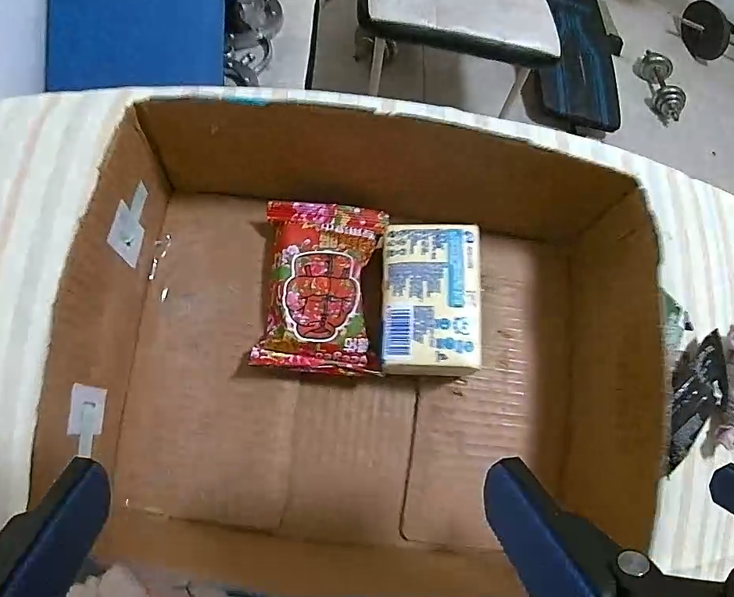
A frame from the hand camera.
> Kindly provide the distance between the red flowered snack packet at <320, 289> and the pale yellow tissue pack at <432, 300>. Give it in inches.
About 3 inches.
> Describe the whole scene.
An open cardboard box sits on a pale cloth, with a red packet and a cream-colored pack lying side by side inside it. Dark gripper fingers reach in from the bottom of the view. Behind the box, a dumbbell and other gym-like equipment rest on the floor.
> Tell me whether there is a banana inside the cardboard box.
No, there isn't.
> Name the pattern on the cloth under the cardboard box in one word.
Striped
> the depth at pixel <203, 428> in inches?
12 inches.
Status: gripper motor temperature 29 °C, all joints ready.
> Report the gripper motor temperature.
The gripper motor temperature is 29 °C.
